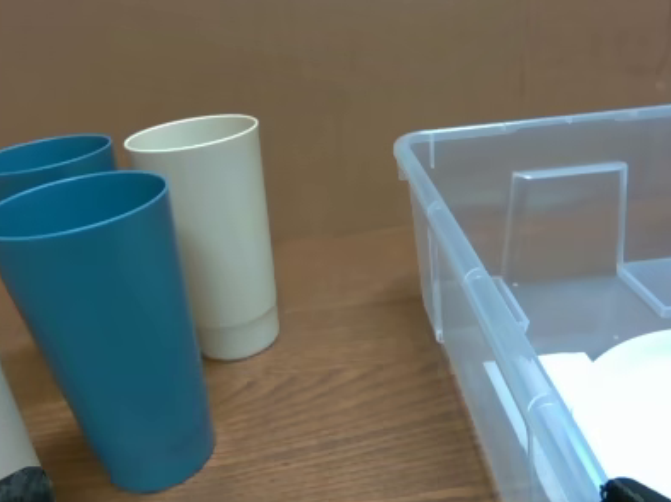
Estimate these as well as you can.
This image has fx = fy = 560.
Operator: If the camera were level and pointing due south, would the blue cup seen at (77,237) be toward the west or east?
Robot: east
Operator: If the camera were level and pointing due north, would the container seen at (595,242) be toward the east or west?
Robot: east
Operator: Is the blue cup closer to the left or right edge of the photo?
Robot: left
